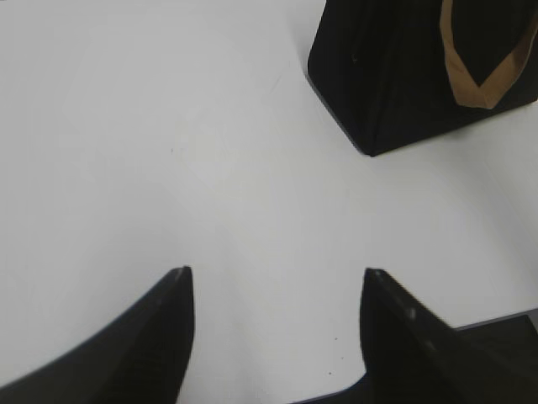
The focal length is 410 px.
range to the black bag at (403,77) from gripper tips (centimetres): 31.6
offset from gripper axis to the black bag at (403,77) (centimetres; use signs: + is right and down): 11.9, -3.1
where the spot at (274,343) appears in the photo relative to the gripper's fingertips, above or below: below
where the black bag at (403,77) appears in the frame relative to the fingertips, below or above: above
